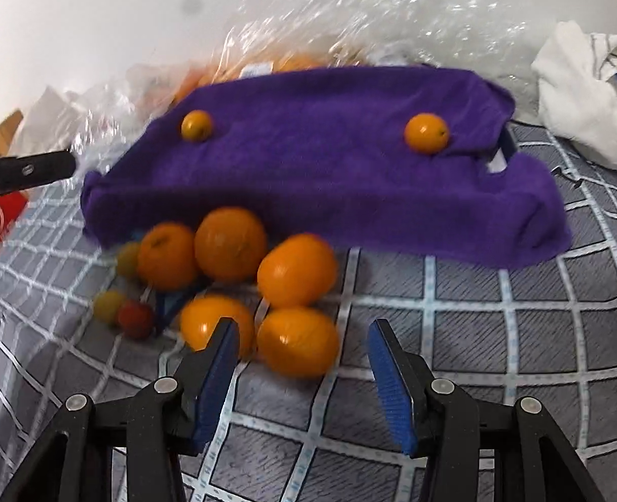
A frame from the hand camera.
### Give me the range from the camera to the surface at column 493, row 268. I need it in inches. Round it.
6

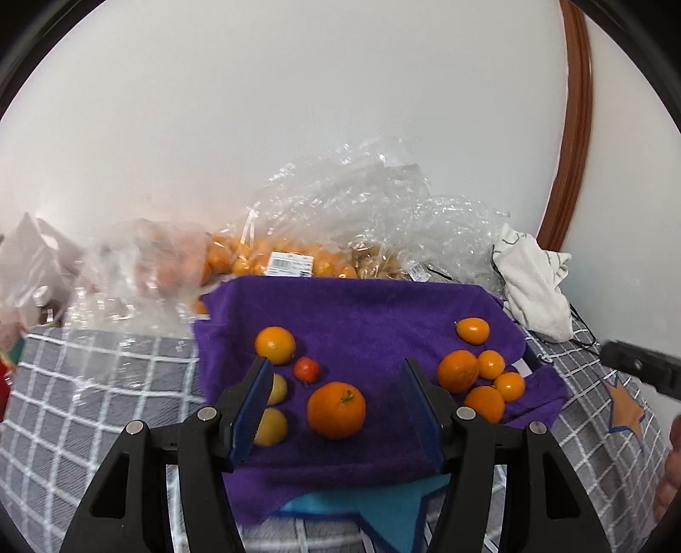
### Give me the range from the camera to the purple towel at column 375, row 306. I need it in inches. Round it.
12

